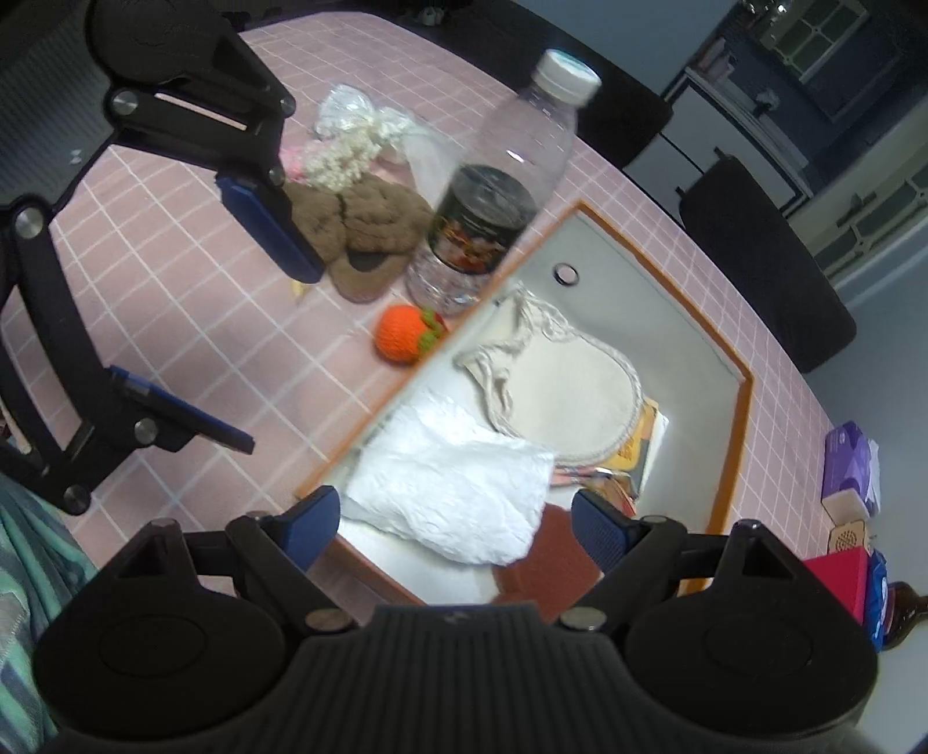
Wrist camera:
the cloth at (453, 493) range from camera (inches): 9.8
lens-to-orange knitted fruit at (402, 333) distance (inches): 11.4
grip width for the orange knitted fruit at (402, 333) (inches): 1.8
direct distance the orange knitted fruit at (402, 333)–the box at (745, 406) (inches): 10.5
